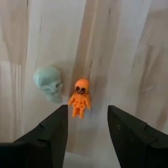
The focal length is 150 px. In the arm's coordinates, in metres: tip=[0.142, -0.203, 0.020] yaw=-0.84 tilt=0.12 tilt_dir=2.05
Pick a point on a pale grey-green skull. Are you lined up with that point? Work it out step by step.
Pale grey-green skull: at (49, 84)
Spot straight below the gripper: (89, 100)
Offset right in the picture ~ -0.034 m
Offset up in the picture ~ 0.013 m
Picture right, in the arm's axes = (cos(yaw), sin(yaw)) = (cos(-0.84), sin(-0.84)) = (0.667, -0.745)
Picture up, in the arm's axes = (-sin(yaw), cos(yaw)) = (0.745, 0.667)
Move = offset right * picture right + offset up * picture up = -0.034 * (0.667, -0.745) + 0.013 * (0.745, 0.667) = (-0.013, 0.034) m
New position = tip + move = (0.142, -0.203) + (-0.013, 0.034) = (0.129, -0.169) m
Distance to move = sqrt((-0.013)**2 + 0.034**2) = 0.036 m
Lined up (within 0.02 m)? 0.036 >= 0.02, so no
